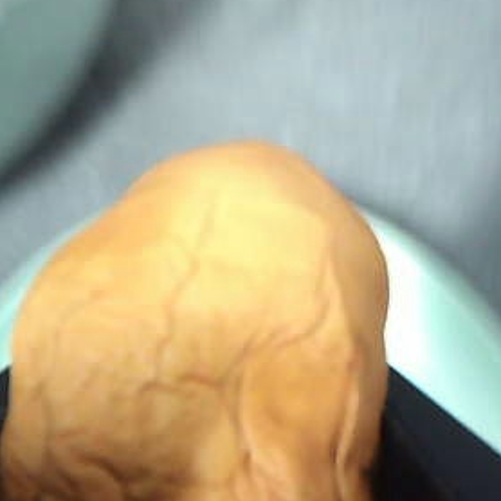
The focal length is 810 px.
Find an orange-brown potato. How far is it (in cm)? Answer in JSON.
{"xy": [190, 440], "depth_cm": 8.2}
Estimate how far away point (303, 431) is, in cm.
8.3
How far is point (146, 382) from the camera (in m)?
0.08
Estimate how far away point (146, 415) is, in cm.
8.3
